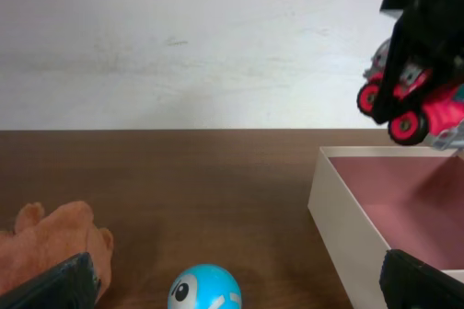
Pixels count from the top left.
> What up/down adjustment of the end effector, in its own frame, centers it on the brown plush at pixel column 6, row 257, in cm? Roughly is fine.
It's 9 centimetres down in the gripper's frame.
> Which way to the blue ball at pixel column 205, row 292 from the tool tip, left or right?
Left, no doubt.
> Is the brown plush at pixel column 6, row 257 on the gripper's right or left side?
Left, no doubt.
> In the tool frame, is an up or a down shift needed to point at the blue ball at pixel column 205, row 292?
You'd move down.
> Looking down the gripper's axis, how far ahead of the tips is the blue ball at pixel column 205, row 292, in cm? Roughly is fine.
Looks like 8 centimetres.
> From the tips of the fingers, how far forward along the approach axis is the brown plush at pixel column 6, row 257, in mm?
About 97 millimetres along the axis.
